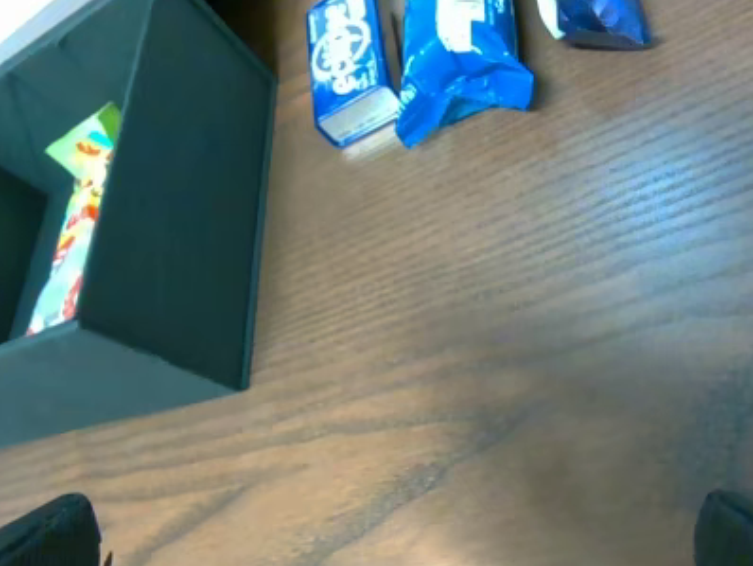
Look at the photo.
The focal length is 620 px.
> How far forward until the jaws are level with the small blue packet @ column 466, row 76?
17.0 cm
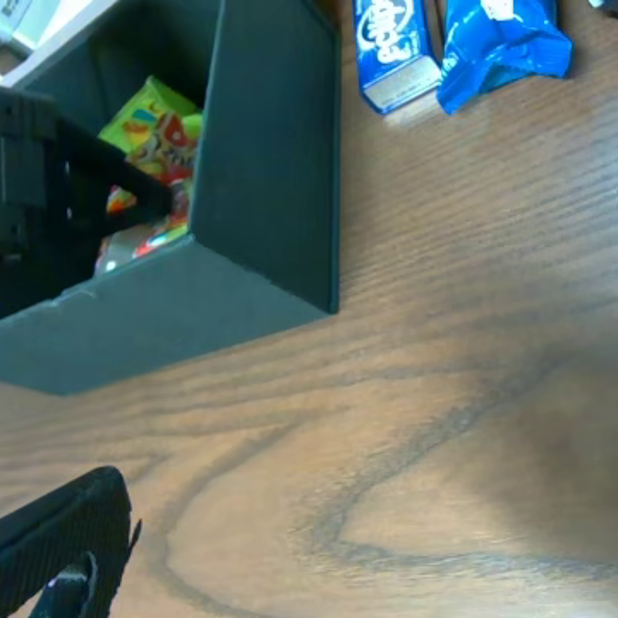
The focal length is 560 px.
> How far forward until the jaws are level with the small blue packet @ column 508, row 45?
16.5 cm
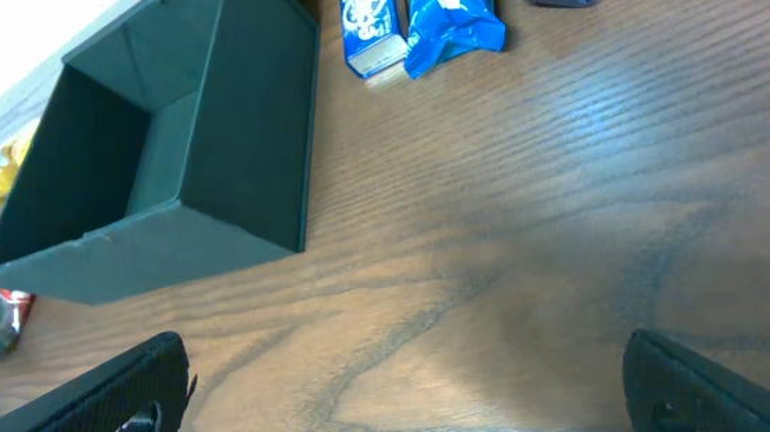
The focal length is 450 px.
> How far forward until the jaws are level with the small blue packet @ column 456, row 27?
17.1 cm
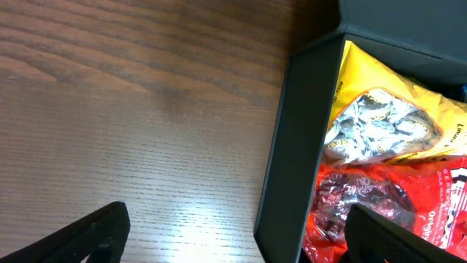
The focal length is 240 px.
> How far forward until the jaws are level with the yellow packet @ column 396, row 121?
8.9 cm
